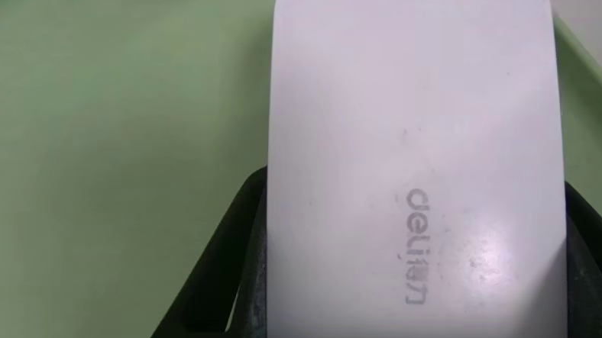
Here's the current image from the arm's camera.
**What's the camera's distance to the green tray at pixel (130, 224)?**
Somewhere near 16.2 cm.

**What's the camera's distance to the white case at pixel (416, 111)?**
Somewhere near 10.2 cm.

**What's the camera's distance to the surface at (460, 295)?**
Somewhere near 9.5 cm.

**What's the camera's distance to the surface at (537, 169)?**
Somewhere near 9.7 cm.

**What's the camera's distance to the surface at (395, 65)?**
Somewhere near 10.5 cm.

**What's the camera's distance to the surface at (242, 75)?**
Somewhere near 16.3 cm.

